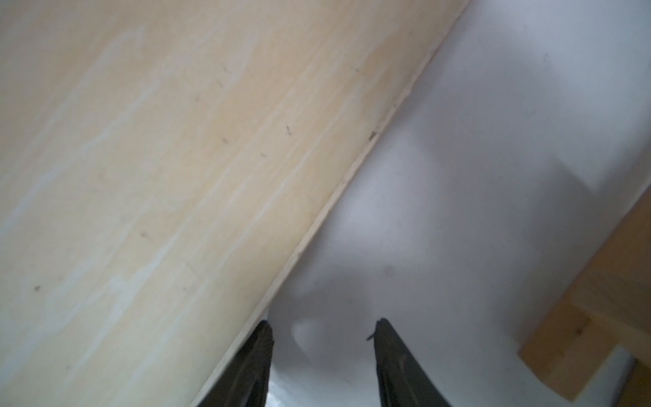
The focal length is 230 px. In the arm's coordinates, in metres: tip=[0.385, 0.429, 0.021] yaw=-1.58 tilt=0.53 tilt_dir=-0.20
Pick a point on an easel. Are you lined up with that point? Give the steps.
Easel: at (580, 335)
Going straight down, the gripper lands at: (323, 324)
Error right in the picture ~ 0.106 m
Error up in the picture ~ -0.001 m
Picture right, in the arm's axes = (cos(yaw), sin(yaw)) = (cos(-1.58), sin(-1.58)) = (-0.009, -1.000)
Picture up, in the arm's axes = (-sin(yaw), cos(yaw)) = (1.000, -0.009)
Move = error right * picture right + error up * picture up = 0.106 * (-0.009, -1.000) + (-0.001) * (1.000, -0.009) = (-0.002, -0.106) m
Target = tip + move = (0.385, 0.429) + (-0.002, -0.106) = (0.383, 0.323) m
Distance to move = sqrt((-0.002)**2 + (-0.106)**2) = 0.106 m
Lined up (within 0.02 m)? 0.106 >= 0.02, so no
